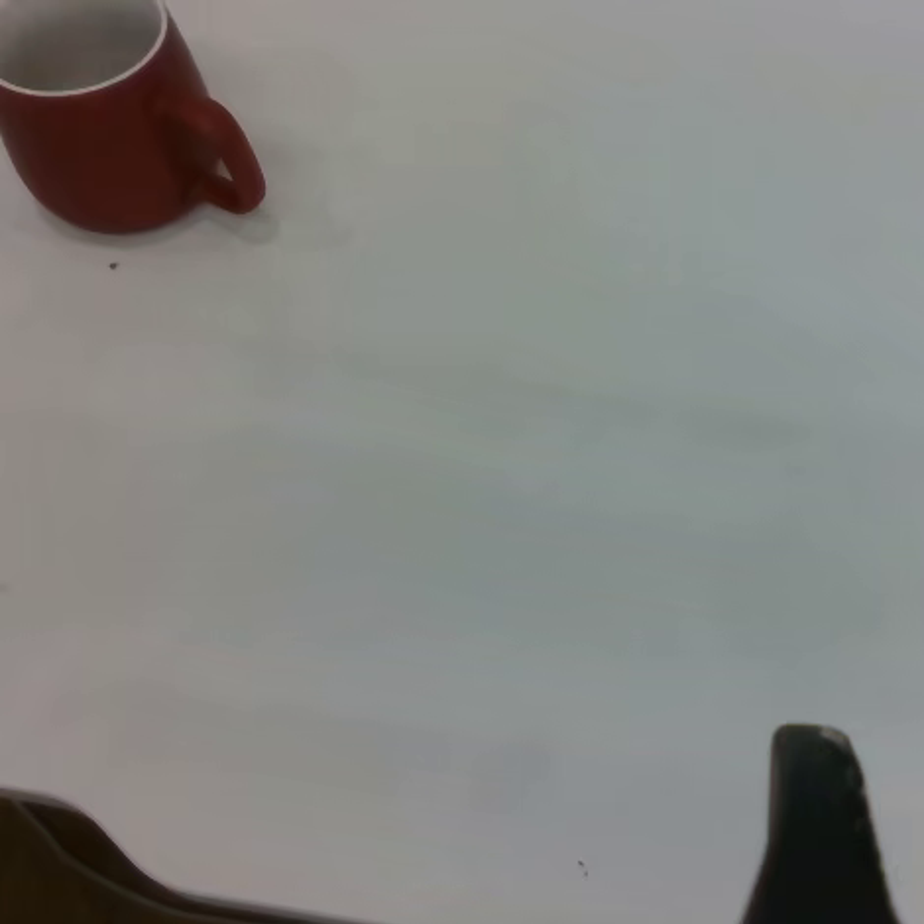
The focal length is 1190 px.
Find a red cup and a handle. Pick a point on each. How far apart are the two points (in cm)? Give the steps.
Red cup: pixel (115, 136), depth: about 52.1 cm
Handle: pixel (203, 116), depth: about 52.8 cm
Gap in the image plane: about 3.7 cm
Depth gap = 52.8 - 52.1 = 0.7 cm
Total distance = sqrt(gap in the image plane^2 + depth gap^2) = sqrt(3.7^2 + 0.7^2) = 3.8 cm
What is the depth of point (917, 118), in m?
0.647
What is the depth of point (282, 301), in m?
0.570
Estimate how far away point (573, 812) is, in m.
0.463
